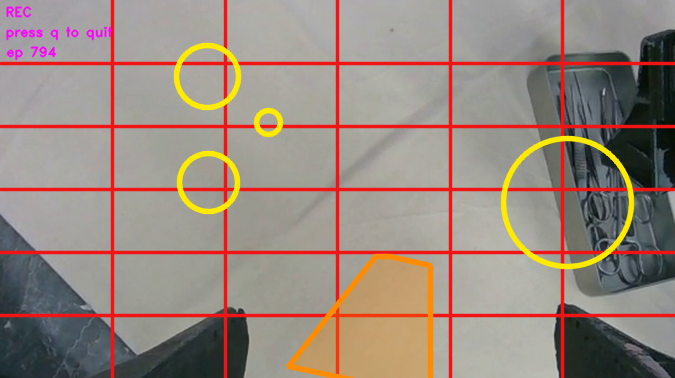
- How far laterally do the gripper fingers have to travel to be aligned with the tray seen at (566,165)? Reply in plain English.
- Lining my fingers up with the tray seen at (566,165) takes a sideways move of 13.7 cm right.
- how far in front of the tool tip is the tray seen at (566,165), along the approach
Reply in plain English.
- The fingertips would draw even with the tray seen at (566,165) after a forward move of 25.7 cm.
